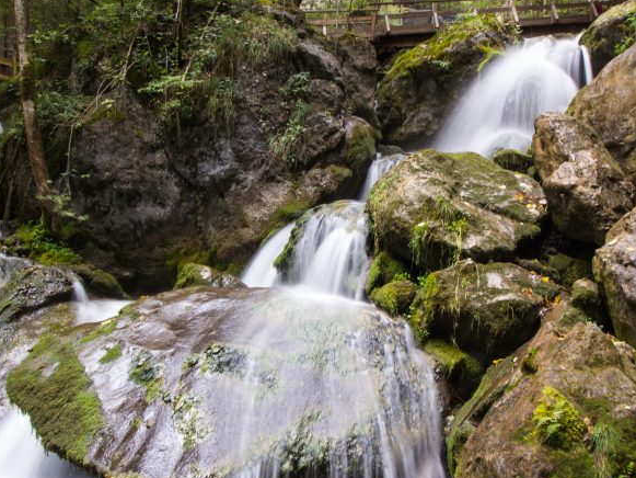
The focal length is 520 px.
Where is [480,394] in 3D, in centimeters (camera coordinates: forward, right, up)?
(464, 149, -143)

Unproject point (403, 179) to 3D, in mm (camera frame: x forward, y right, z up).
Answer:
(7180, 1189, 810)

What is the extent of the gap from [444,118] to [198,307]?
26.5 ft

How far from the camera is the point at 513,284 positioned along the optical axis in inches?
217

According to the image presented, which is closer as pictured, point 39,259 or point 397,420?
point 397,420

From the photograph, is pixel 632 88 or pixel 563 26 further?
pixel 563 26

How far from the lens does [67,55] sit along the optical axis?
1094 cm

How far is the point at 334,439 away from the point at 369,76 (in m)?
10.7

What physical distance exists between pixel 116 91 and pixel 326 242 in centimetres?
523

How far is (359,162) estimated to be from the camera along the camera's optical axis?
1037 cm

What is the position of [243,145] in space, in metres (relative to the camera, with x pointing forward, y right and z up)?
(10.23, -1.43, 1.79)

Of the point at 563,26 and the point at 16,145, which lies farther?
the point at 563,26

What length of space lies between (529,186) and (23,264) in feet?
24.2

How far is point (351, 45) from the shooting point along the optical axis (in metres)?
13.6

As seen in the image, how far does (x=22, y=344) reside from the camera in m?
6.19

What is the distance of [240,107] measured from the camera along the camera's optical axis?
1031 centimetres

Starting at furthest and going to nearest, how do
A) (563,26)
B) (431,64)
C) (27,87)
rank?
(563,26)
(431,64)
(27,87)

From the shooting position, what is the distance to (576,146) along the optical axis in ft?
21.0

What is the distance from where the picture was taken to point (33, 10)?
17310mm

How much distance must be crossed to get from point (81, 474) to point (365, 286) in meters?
3.95

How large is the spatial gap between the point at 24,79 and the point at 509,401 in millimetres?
8907

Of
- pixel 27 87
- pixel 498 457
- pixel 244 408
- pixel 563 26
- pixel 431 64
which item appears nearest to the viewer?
pixel 498 457

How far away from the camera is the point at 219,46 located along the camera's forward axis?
33.8ft
